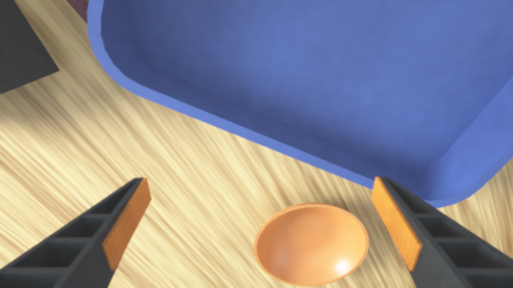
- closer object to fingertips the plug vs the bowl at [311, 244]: The plug
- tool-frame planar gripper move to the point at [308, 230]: 5.0 centimetres right, 15.5 centimetres down
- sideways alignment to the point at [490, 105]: 18.3 centimetres right
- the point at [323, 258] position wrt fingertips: 6.9 centimetres right, 19.0 centimetres down, 13.3 centimetres forward
